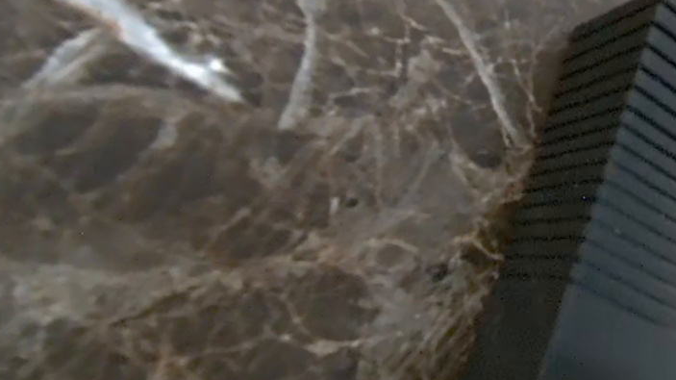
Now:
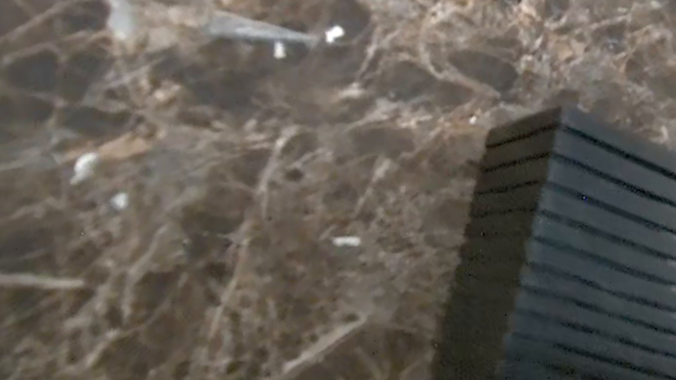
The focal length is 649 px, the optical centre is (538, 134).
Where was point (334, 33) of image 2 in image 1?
out of view
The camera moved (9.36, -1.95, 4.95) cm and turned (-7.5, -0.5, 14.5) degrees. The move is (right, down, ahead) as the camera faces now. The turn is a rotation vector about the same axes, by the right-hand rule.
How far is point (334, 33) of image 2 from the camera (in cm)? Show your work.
Same point in image 1: out of view, so can't triangulate
Depth ~ 11.0 cm
